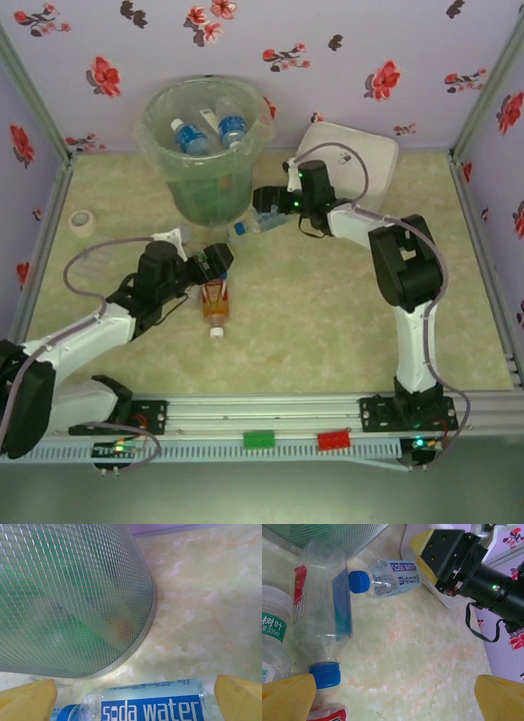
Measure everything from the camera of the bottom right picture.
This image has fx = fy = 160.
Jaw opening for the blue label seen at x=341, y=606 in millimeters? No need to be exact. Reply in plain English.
It measures about 20 mm.
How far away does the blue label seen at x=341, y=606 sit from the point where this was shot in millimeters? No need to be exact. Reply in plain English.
The camera is 181 mm from the blue label seen at x=341, y=606.
